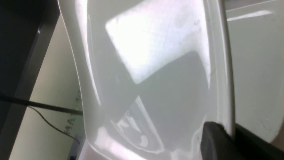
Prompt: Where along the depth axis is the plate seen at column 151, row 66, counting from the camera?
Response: about 20.5 centimetres

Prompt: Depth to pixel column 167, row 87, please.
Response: about 19.1 centimetres

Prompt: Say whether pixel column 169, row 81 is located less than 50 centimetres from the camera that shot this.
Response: yep

